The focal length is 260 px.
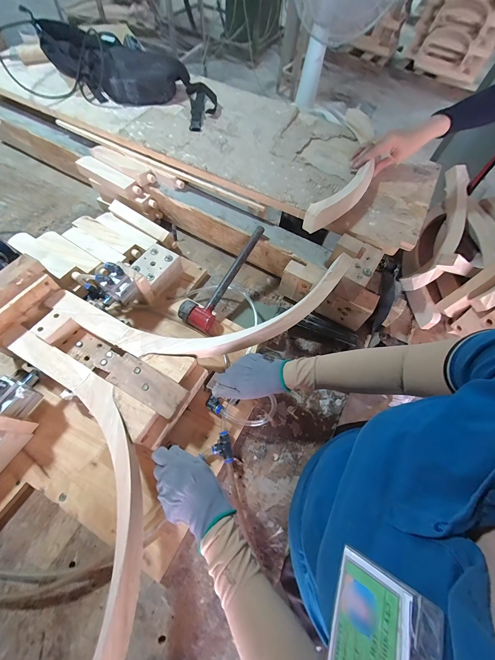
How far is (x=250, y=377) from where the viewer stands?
17.47 inches

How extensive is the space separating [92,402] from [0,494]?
22.1 cm

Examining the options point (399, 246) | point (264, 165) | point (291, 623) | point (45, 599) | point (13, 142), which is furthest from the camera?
point (13, 142)

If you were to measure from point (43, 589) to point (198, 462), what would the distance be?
31.9cm

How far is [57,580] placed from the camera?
412 millimetres

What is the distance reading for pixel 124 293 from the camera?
1.785ft

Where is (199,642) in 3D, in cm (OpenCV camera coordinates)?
(-7.5, 48.3, 40.2)

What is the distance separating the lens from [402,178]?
68.3 centimetres

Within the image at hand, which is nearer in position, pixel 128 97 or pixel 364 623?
pixel 364 623

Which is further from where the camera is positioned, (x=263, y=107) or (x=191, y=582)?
(x=263, y=107)

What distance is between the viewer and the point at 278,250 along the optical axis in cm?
64.7

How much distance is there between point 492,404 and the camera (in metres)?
0.21

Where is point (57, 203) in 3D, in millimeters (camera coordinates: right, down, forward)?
(-598, -397, 816)

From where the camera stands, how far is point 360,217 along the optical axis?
0.61 metres

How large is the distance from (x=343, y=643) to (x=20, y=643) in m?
0.51

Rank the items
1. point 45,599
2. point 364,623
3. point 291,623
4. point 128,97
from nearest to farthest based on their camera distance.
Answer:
point 364,623 < point 291,623 < point 45,599 < point 128,97

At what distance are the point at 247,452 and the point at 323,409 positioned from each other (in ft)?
0.62

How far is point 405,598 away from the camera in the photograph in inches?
6.61

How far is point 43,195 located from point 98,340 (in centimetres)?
65.9

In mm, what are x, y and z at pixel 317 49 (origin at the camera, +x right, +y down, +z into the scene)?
(306, -1222, 1133)

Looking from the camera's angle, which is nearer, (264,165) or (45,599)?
(45,599)

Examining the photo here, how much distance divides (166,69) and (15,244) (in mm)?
686

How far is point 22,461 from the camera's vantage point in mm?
472
